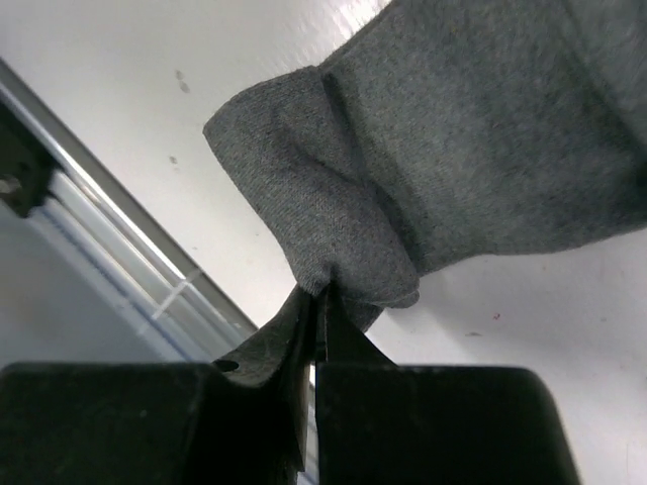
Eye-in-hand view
How much more remote from the camera is the point at (x=242, y=333) than the grey sock at (x=475, y=132), in meters?
0.120
The point at (x=488, y=250) is how far from the grey sock at (x=475, y=132), in meters?
0.043
Is the point at (x=612, y=457) or is the point at (x=437, y=226) the farther one from the camera?
point at (x=612, y=457)
Kindly provide the distance between the point at (x=70, y=185) and the point at (x=612, y=457). [meters]
0.317
Could you check which is nearer to the camera, the point at (x=496, y=321) or the point at (x=287, y=249)?
point at (x=287, y=249)
